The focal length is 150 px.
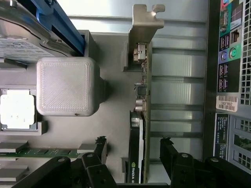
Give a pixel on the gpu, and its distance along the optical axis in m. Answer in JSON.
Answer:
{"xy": [138, 118], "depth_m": 0.143}

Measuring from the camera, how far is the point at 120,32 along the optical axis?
0.705 feet

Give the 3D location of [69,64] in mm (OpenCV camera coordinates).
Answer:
(-26, -15, 71)

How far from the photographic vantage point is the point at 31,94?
0.639 ft

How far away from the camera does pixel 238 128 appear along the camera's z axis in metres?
0.19

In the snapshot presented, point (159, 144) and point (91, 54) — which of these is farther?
point (159, 144)

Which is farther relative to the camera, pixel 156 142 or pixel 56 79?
pixel 156 142

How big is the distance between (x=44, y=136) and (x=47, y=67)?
17.3 cm

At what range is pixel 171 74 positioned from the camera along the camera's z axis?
0.715 feet

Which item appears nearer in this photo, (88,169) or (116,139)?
(88,169)

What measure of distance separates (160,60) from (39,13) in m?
0.17

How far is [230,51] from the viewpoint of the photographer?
0.18 metres

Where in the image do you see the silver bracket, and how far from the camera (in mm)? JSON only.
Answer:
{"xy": [147, 21], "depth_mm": 91}

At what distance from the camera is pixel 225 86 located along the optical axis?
0.619ft

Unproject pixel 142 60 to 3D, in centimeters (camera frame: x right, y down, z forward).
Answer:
(1.5, -3.2, 13.8)

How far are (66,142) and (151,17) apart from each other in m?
0.19

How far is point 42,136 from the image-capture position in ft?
0.69

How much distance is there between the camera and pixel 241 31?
0.17m

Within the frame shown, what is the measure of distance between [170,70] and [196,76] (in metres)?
0.04
